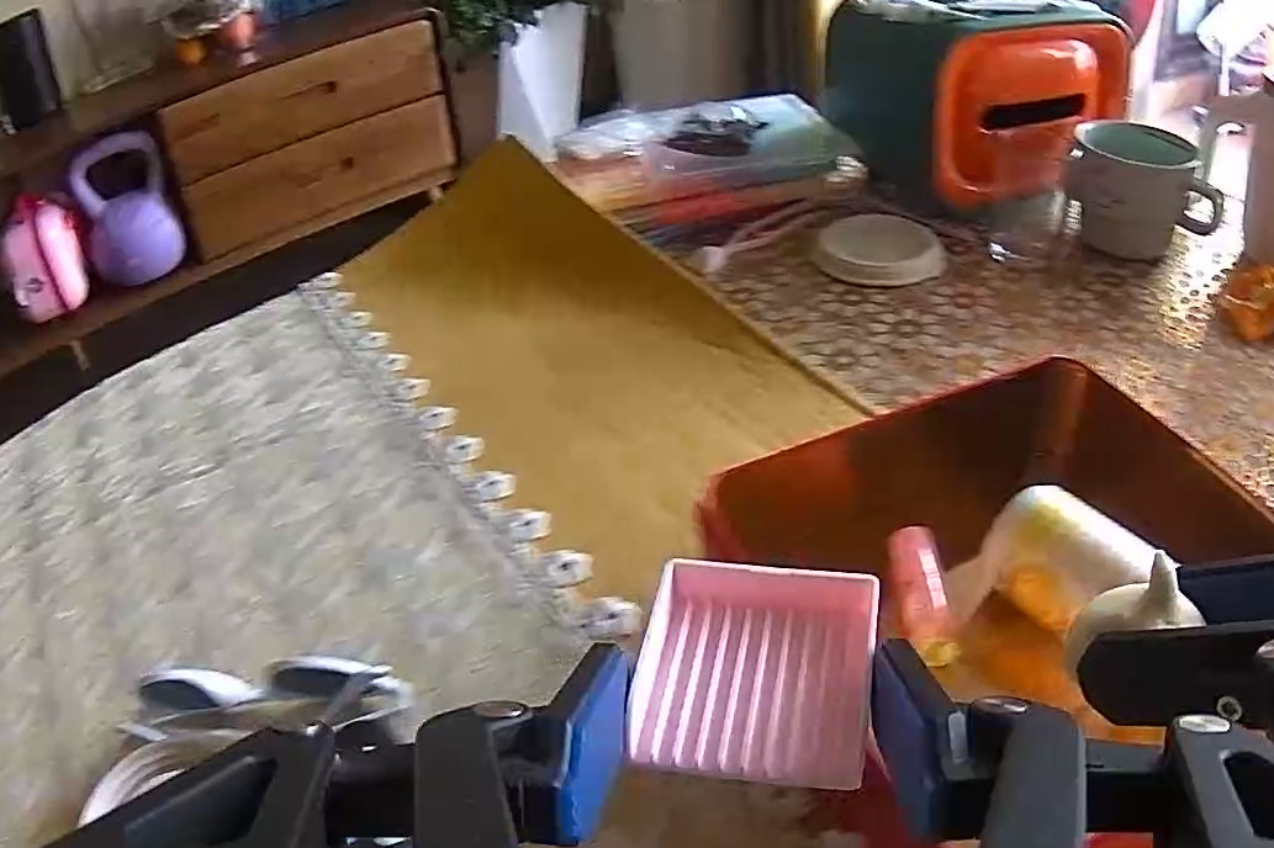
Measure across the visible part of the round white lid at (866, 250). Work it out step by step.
Physical span ≈ 8.3 cm
Opposite edges: (814, 250), (942, 250)
Span in the image = 942 - 814 = 128 px
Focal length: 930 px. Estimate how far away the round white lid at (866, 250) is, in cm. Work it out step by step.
Distance from the camera = focal length × physical span / span in the image = 930 × 8.3 / 128 = 60.3 cm
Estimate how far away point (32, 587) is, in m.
0.38
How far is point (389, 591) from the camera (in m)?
0.38
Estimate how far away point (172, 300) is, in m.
1.41
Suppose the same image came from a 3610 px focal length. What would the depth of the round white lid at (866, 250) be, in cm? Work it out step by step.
Distance from the camera = focal length × physical span / span in the image = 3610 × 8.3 / 128 = 234.1 cm
